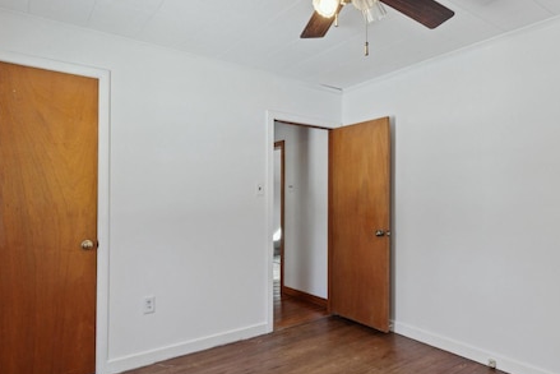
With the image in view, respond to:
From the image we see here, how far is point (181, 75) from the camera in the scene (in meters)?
3.14

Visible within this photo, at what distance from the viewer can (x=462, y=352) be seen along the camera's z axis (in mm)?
2808

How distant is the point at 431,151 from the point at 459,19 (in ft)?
3.59

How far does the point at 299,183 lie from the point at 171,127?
2067 millimetres

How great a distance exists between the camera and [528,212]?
2.44m

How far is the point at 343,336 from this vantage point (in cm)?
336

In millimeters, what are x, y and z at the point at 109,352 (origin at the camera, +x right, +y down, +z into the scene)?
(-1188, 1170, 2798)

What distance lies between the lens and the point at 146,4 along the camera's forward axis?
2386 millimetres

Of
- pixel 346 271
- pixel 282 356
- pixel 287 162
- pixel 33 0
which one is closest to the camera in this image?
pixel 33 0

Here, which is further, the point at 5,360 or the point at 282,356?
the point at 282,356

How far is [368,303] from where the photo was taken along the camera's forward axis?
3499 mm

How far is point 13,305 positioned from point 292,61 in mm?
2617

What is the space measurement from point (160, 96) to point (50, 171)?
0.92 meters

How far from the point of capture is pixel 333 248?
396cm

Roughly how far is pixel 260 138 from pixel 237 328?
169 centimetres

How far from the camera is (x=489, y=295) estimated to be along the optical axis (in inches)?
105

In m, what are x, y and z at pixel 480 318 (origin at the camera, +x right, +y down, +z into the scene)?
(1.52, 0.99, 2.71)

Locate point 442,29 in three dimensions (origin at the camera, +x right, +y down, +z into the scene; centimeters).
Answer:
(113, -109, 253)

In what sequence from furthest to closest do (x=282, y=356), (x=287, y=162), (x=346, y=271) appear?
1. (x=287, y=162)
2. (x=346, y=271)
3. (x=282, y=356)

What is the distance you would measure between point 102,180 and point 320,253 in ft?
8.00

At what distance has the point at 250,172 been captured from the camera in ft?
11.2

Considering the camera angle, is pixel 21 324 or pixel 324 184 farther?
pixel 324 184

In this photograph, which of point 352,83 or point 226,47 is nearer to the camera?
point 226,47
